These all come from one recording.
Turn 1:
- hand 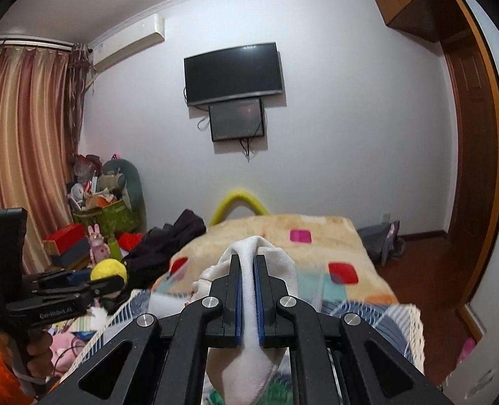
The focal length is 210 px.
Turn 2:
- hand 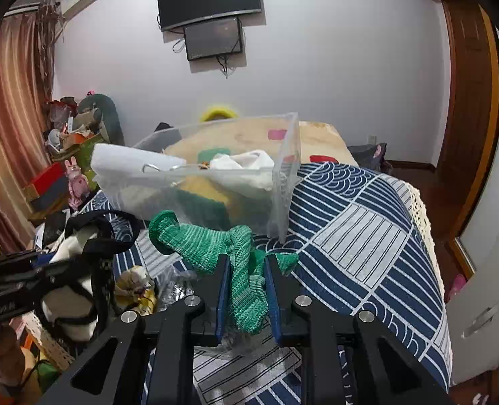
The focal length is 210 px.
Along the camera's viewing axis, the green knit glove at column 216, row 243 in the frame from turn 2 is 0.13 m out.
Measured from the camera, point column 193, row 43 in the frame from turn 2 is 1.10 m away.
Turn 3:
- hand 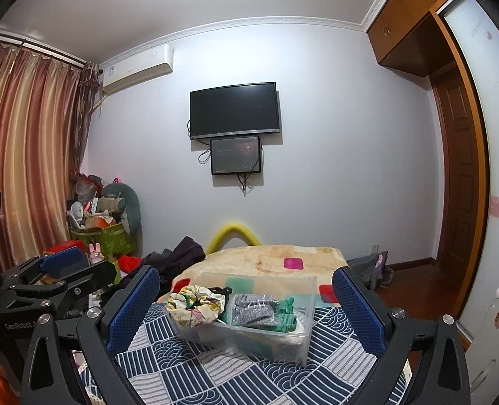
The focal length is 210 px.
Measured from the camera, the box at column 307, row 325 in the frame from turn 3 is 0.24 m away.
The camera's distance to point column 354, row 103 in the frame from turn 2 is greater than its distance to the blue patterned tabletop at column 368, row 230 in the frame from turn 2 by 1.18 m.
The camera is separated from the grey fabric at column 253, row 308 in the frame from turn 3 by 0.28 m.
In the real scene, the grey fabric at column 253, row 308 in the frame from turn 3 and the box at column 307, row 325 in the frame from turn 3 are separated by 0.09 m, point to point.
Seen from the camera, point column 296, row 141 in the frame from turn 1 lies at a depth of 1.48 m.
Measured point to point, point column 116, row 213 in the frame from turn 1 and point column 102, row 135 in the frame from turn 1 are 0.90 m apart.
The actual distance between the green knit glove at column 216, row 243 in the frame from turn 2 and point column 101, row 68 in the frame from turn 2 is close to 2.06 m.
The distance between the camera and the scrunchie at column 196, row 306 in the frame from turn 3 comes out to 0.29 m.
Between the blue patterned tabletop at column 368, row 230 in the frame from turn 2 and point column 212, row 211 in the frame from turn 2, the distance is 0.15 m.
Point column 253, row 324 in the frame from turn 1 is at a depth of 0.08 m.
